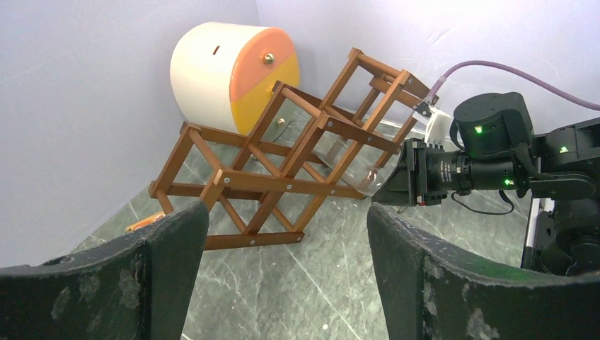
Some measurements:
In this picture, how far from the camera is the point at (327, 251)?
~0.525 meters
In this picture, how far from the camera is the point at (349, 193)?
~0.545 meters
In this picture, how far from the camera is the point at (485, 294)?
~0.055 meters
